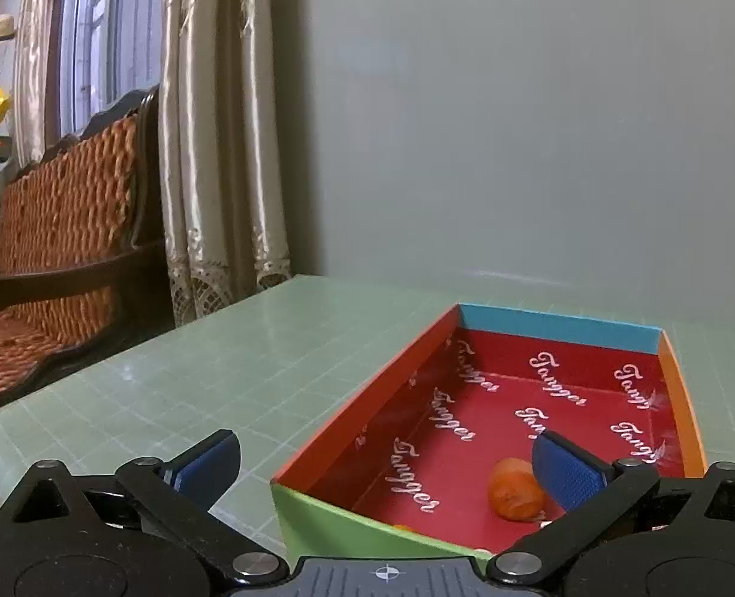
Estimate the camera's range to the surface at (495,155). (in centimeters)
55.7 centimeters

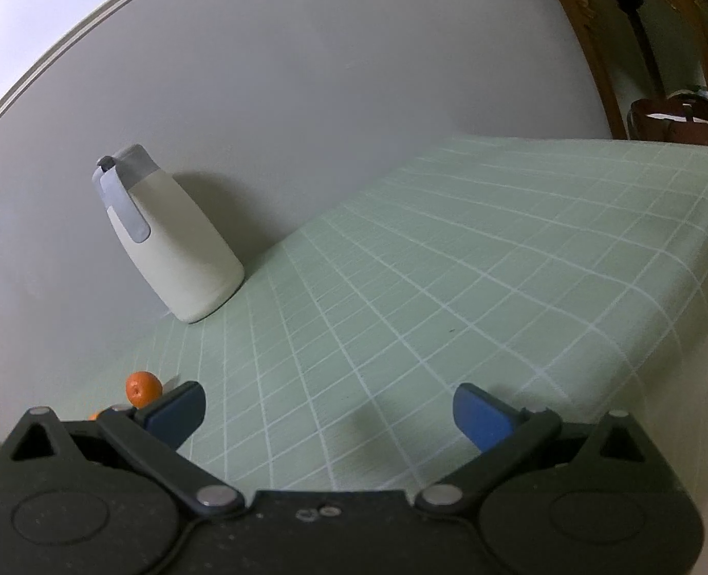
Estimate the camera's range to the surface at (149,317). (in centimeters)
60.9 centimeters

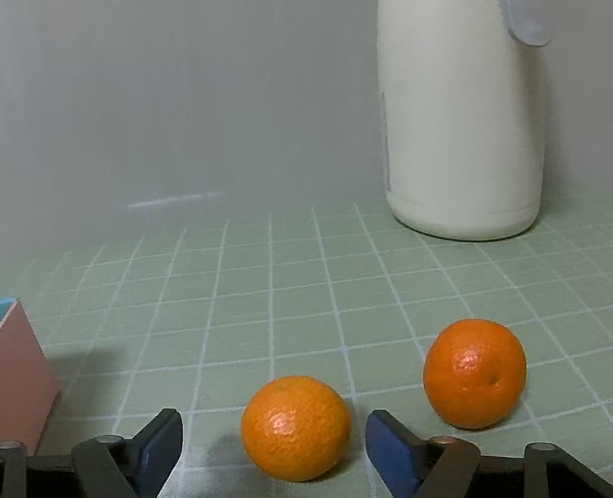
Estimate the camera's range to the surface at (252,75). (in centimeters)
38.5 centimeters

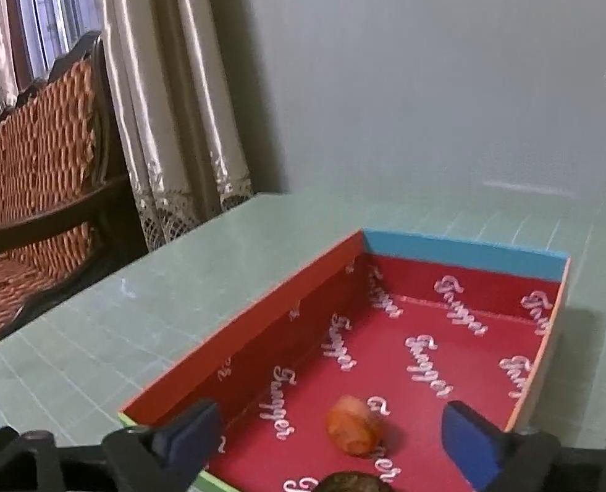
Estimate the camera's range to the surface at (285,271). (in centimeters)
45.4 centimeters

